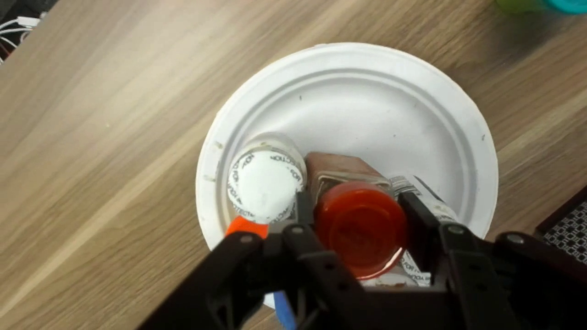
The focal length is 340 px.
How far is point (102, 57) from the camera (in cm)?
23.5
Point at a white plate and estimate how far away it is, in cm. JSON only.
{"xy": [361, 102], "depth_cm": 24.2}
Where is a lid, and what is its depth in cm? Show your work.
Location: (359, 217)
Endpoints: (328, 191), (398, 260)
Size in the image = sqrt((398 - 328)^2 + (260 - 191)^2) = 98 px
Physical size ≈ 4.4 cm
Distance = focal length * physical size / size in the image = 340 * 4.4 / 98 = 15.3 cm
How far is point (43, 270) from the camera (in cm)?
28.4
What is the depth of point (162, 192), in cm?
26.4
